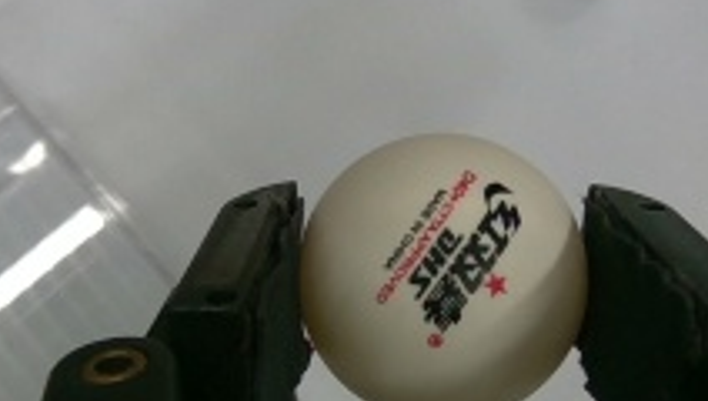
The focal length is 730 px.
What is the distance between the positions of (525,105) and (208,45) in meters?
0.13

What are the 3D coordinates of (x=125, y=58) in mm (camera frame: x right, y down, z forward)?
(-93, -58, 297)

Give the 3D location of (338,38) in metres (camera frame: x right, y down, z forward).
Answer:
(-0.006, -0.067, 0.302)

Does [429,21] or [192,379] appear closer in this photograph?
[192,379]

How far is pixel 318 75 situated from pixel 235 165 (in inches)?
1.99

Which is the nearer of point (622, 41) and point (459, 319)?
point (459, 319)

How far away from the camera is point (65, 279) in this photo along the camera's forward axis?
0.28 m

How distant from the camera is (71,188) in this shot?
0.942ft

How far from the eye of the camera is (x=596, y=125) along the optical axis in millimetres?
298

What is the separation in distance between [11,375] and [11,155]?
3.37 inches

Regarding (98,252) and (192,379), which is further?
(98,252)

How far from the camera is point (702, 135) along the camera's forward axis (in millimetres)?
299

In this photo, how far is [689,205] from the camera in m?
0.29

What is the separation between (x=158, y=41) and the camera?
299mm

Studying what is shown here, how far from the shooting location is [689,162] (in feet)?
0.97

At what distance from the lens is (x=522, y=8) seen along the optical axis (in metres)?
0.31

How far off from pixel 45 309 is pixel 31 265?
18 millimetres
